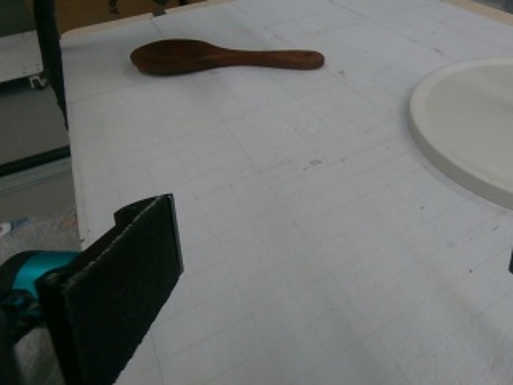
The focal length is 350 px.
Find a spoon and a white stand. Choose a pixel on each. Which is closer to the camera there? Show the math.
Spoon: pixel (173, 56), depth ≈ 37.8 cm
White stand: pixel (508, 154), depth ≈ 23.7 cm
Depths: 23.7 < 37.8
Closer to the camera: white stand
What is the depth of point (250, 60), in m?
0.38
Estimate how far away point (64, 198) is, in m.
1.18
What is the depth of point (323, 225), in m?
0.21
